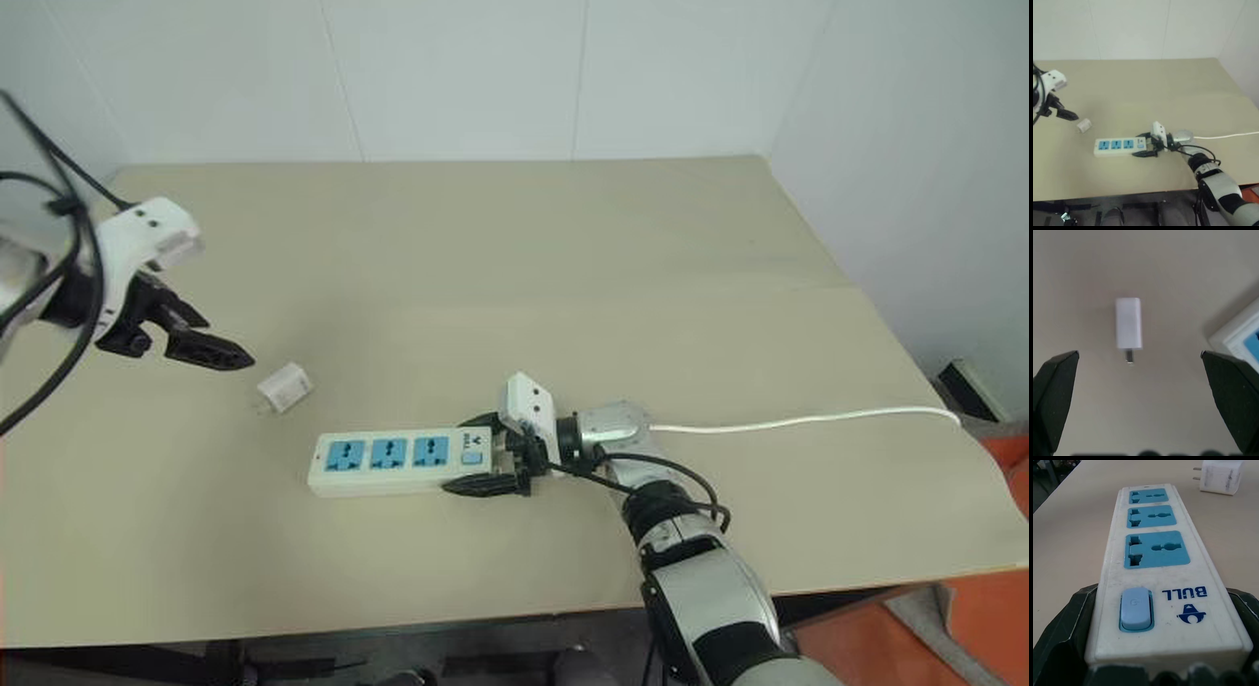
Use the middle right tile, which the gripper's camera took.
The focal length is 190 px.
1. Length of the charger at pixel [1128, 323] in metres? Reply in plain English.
Maybe 0.068 metres.
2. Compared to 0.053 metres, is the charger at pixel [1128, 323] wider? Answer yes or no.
No.
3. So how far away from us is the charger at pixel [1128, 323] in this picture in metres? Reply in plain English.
Maybe 0.178 metres.
